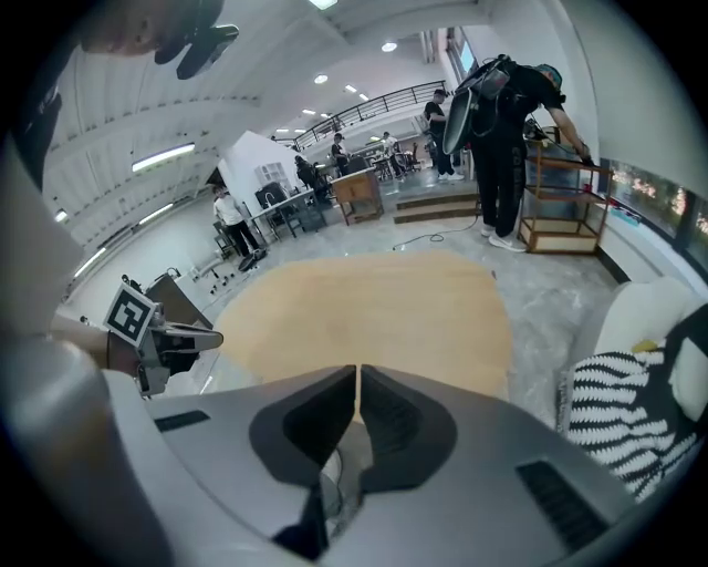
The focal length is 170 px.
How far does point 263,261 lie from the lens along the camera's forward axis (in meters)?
2.779

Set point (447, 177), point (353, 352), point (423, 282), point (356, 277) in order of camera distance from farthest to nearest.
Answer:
1. point (447, 177)
2. point (356, 277)
3. point (423, 282)
4. point (353, 352)

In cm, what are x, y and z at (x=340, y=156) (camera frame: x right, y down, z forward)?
(-40.9, -304.4, 341.7)

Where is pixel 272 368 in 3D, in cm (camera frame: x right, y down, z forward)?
(-18.4, 18.2, 31.9)

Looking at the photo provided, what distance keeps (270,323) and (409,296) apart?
39.2 cm

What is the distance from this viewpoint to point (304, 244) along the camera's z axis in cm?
271.4

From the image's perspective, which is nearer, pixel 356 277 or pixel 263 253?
pixel 356 277

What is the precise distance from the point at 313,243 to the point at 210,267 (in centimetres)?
189.1

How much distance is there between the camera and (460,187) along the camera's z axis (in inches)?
77.52

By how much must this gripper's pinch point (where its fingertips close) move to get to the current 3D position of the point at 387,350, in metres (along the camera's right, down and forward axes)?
(0.060, 0.063, 0.174)

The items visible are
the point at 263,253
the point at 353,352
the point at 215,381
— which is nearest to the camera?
the point at 353,352

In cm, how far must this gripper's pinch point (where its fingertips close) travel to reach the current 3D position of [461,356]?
21.8

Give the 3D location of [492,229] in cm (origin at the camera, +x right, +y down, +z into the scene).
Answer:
(116.0, -46.8, 116.8)

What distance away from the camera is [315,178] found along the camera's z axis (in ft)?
10.766

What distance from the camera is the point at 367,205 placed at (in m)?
2.666

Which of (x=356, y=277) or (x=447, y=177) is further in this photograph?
(x=447, y=177)

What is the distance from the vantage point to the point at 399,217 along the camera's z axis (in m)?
2.029

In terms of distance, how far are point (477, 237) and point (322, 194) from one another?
11.199ft

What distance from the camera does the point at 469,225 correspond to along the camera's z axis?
59.11 inches

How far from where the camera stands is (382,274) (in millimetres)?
472

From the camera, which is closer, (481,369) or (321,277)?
(481,369)

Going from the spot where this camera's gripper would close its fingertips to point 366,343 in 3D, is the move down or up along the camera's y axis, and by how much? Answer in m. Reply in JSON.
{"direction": "down", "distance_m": 0.059}

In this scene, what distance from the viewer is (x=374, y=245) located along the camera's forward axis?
1798 millimetres

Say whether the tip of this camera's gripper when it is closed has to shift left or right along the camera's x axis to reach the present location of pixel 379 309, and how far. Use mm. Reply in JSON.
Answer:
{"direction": "right", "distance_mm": 57}

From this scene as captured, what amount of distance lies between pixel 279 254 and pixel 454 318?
9.966 ft

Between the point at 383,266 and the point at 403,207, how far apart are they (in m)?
2.076

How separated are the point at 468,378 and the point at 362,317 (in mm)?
234
